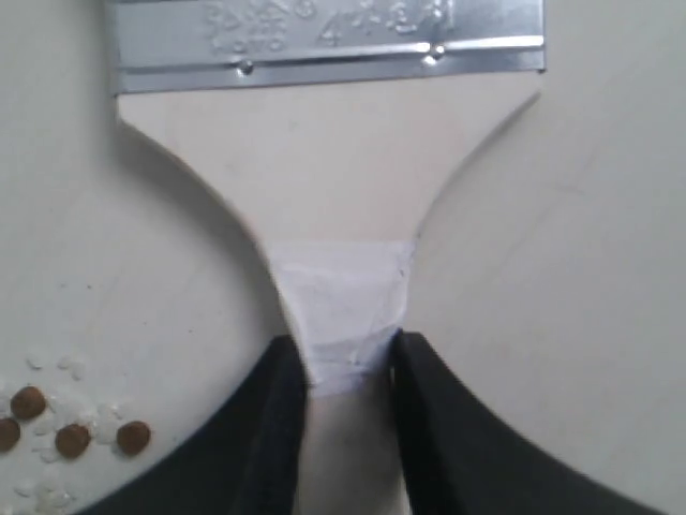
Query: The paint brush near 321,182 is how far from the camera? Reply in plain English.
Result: The range from the camera to the paint brush near 321,182 is 11.8cm.
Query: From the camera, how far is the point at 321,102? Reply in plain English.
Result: The depth at the point at 321,102 is 11.7cm.
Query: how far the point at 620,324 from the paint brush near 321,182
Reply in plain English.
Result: The real-world distance between the point at 620,324 and the paint brush near 321,182 is approximately 7.7cm.
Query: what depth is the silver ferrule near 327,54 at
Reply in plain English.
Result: The estimated depth of the silver ferrule near 327,54 from the camera is 11.5cm.
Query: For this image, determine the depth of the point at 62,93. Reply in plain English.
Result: The estimated depth of the point at 62,93 from the camera is 12.5cm.
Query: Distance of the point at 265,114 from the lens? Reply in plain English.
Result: The distance between the lens and the point at 265,114 is 11.6cm.
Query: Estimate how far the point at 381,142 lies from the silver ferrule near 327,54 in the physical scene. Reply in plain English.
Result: The point at 381,142 lies at a distance from the silver ferrule near 327,54 of about 2.2cm.
